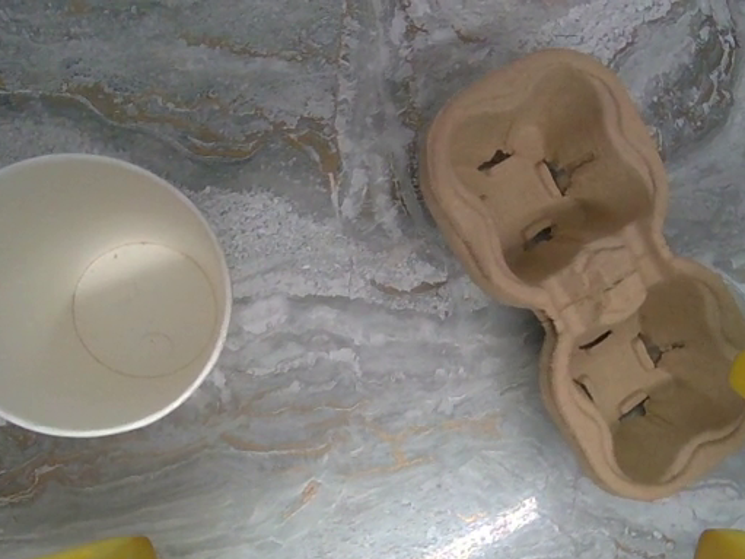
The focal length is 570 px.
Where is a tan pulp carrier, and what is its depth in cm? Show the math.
Pixel: (597, 263)
Opposite edges: (484, 77), (715, 463)
Span in the image = √((715 - 484)² + (463 - 77)²) = 450 px
Actual span ≈ 21.3 cm
Distance = focal length · actual span / span in the image = 570 · 21.3 / 450 = 27.0 cm
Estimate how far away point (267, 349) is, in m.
0.278
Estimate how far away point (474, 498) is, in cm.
30.4
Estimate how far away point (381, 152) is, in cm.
29.0
